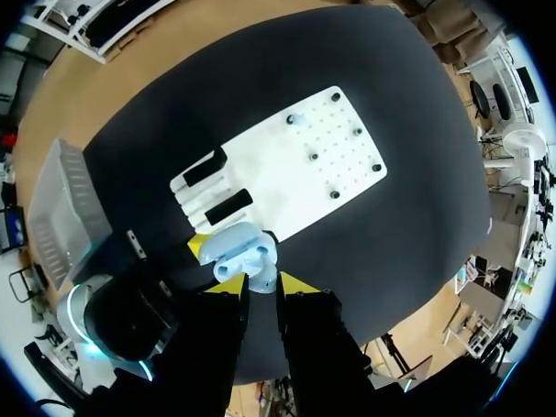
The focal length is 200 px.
1. I want to know how far the spot at (216,78) is from the camera.
24 centimetres
2. I want to know how far the spot at (316,138) is from the camera.
26 centimetres
3. I want to know how far the spot at (369,211) is from the camera.
28 centimetres
4. I want to know how far the spot at (375,79) is from the camera.
25 centimetres
5. I want to know how far the spot at (245,197) is from the camera.
24 centimetres
